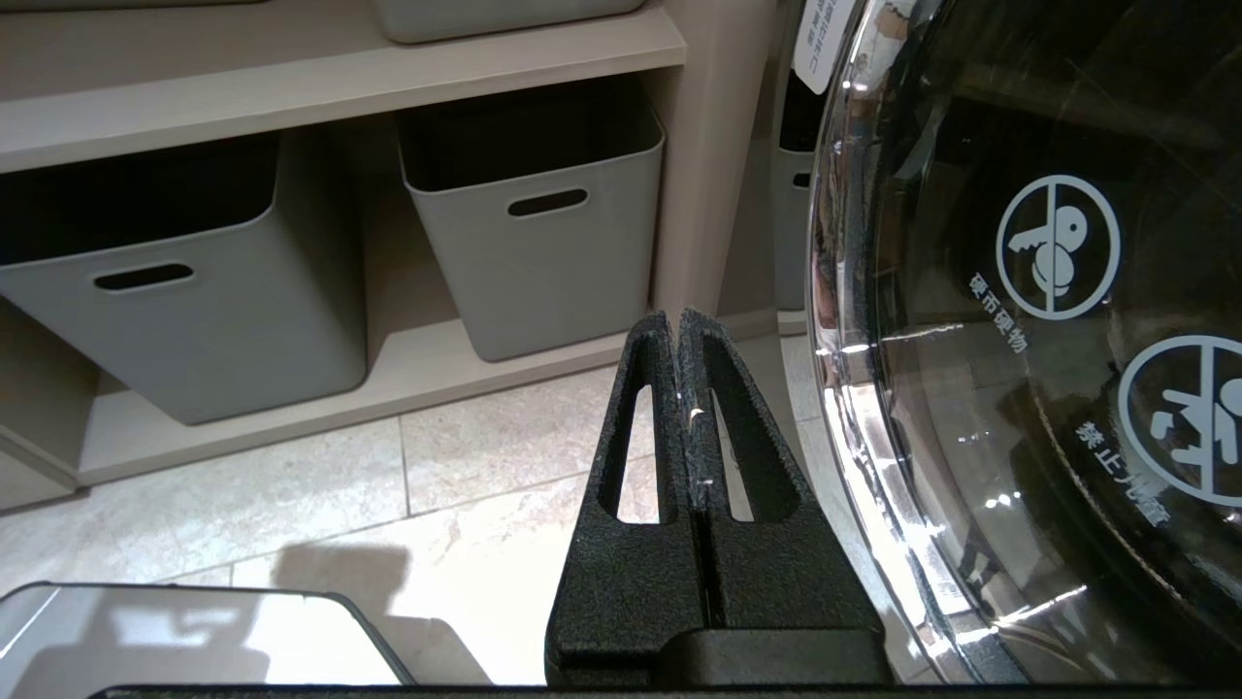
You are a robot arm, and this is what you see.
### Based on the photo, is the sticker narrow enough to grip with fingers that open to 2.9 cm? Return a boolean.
false

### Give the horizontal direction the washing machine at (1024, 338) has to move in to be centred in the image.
left

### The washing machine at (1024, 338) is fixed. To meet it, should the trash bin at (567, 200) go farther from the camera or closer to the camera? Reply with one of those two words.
closer

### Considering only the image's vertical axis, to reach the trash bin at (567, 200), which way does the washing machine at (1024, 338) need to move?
up

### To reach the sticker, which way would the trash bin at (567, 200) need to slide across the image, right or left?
right

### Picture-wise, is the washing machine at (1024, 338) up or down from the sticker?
down

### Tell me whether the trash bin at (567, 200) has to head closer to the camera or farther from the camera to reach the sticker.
closer

